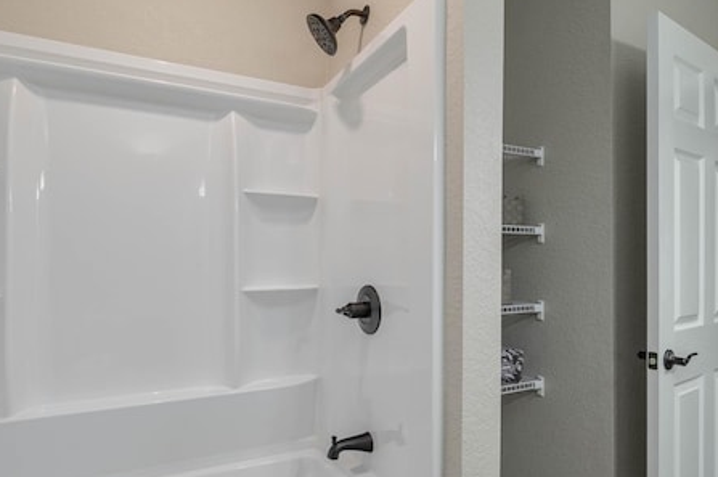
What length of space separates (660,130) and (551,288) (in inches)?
29.3

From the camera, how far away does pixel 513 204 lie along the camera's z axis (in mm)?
2208

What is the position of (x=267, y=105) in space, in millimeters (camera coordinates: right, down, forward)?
(-335, -477, 1695)

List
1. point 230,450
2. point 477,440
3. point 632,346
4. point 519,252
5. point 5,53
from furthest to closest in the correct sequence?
point 519,252, point 632,346, point 230,450, point 5,53, point 477,440

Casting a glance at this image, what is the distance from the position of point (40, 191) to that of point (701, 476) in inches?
99.1

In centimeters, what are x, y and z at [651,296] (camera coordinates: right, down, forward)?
(99, 20, 161)

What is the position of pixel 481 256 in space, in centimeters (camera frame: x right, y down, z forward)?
(28, 4, 107)

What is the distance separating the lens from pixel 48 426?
4.29 ft

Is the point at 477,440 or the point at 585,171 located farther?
the point at 585,171

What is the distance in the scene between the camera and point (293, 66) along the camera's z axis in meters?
1.81

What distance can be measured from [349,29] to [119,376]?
1.40 metres

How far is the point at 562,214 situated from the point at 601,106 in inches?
17.4

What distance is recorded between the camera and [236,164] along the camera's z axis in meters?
1.64

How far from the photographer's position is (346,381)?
155 cm

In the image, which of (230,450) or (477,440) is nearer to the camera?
(477,440)

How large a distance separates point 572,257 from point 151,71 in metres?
1.75

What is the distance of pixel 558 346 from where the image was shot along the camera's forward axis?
6.64 ft

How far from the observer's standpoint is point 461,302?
1.04 m

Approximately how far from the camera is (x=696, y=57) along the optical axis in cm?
184

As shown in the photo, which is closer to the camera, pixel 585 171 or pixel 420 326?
pixel 420 326

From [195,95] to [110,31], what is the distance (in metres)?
0.32

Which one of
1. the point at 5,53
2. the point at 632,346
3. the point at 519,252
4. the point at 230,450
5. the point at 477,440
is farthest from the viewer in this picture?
the point at 519,252

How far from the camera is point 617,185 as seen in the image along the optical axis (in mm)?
1854
